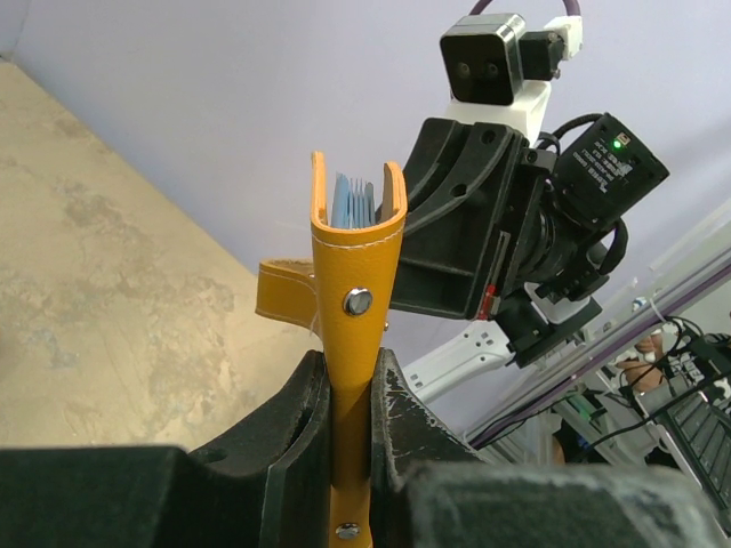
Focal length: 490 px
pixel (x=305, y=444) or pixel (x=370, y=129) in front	pixel (x=305, y=444)
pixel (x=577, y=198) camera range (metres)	0.296
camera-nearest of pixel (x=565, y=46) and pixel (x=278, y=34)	pixel (x=565, y=46)
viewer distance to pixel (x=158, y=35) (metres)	0.773
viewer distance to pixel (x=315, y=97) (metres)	0.749
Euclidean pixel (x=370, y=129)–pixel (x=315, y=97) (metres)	0.096
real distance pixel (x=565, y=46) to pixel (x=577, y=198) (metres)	0.088
